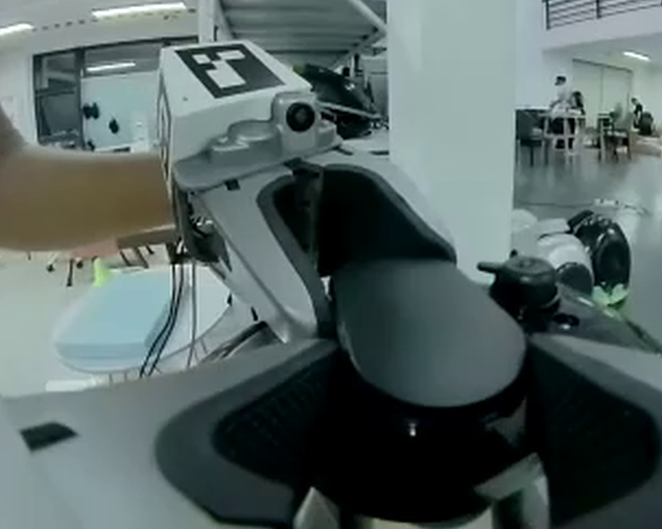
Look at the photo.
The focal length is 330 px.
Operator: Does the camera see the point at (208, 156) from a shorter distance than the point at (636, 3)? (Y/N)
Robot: Y.
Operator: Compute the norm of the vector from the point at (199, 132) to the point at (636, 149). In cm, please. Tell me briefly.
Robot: Around 689.7 cm.
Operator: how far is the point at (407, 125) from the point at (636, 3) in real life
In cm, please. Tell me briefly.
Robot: Approximately 660.2 cm.
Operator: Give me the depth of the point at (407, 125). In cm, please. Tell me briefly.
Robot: Close to 67.5 cm.
